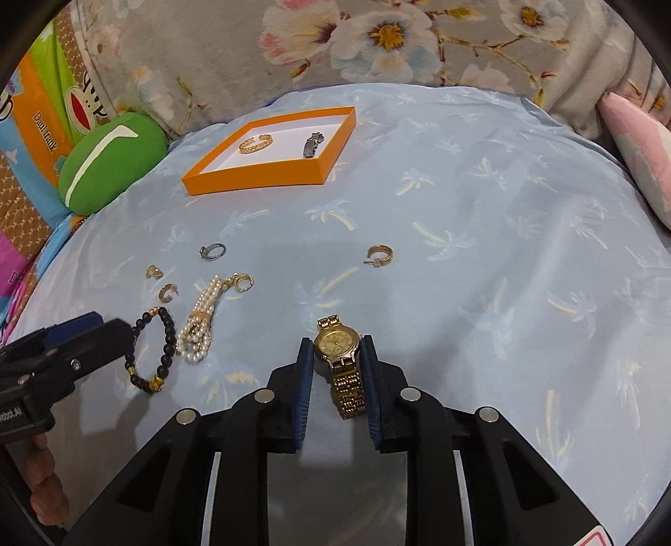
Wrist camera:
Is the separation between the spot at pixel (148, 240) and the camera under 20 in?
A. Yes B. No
A.

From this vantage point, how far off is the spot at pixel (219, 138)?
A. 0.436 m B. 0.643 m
A.

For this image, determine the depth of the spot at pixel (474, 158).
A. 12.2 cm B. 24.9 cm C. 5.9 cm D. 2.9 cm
B.

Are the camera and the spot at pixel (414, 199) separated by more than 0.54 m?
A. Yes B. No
B.

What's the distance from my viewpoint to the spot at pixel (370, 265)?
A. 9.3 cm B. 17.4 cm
B.

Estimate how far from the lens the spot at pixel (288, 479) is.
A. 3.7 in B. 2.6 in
A.

